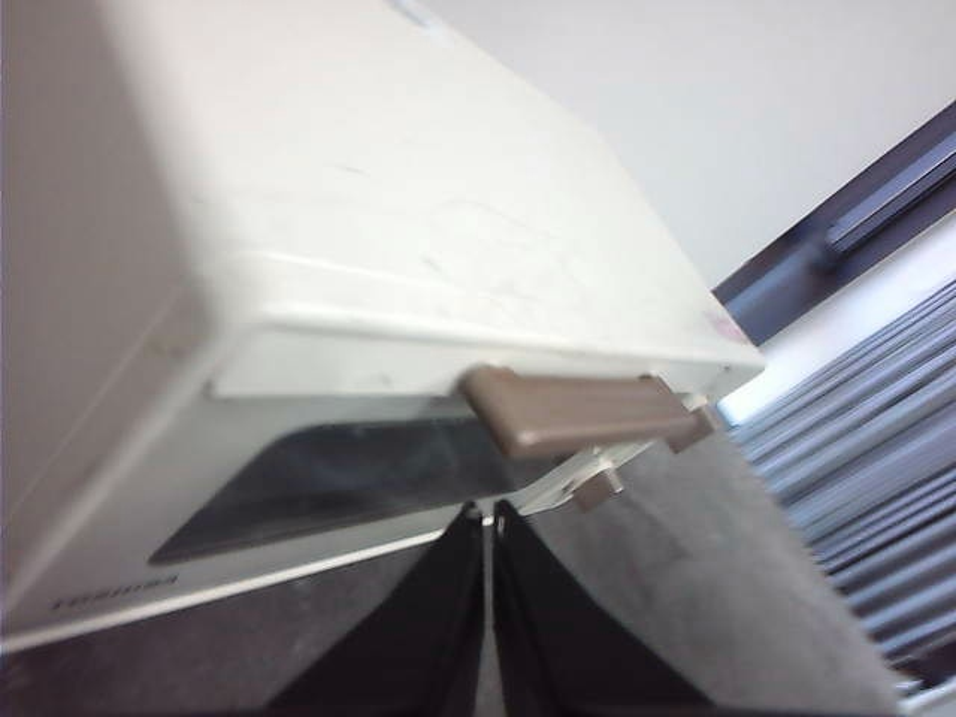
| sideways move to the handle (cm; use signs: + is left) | -2.7 |
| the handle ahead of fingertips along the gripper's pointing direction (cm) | 7.6 |
